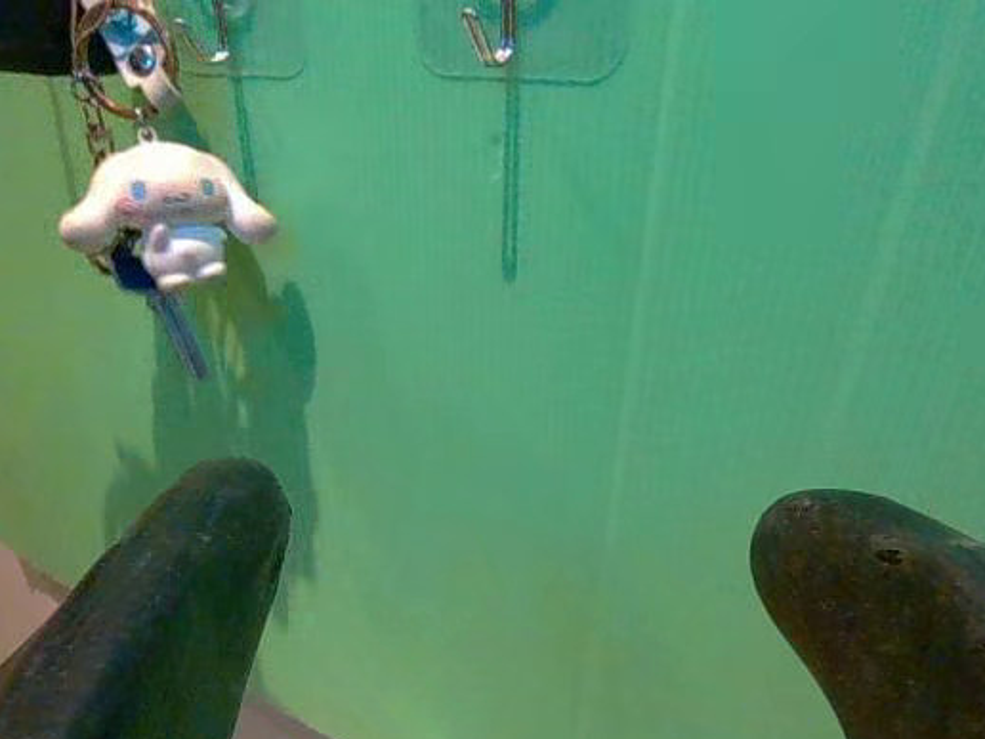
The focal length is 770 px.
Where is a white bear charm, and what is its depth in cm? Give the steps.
Pixel: (172, 191)
Endpoints: (146, 268), (202, 153)
Size in the image = sqrt((202 - 146)^2 + (268 - 153)^2) = 128 px
Actual size: about 3.3 cm
Distance from the camera = focal length * actual size / size in the image = 770 * 3.3 / 128 = 19.9 cm
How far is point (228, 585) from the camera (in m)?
0.08
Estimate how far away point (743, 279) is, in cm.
18.9
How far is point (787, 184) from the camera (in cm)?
17.5
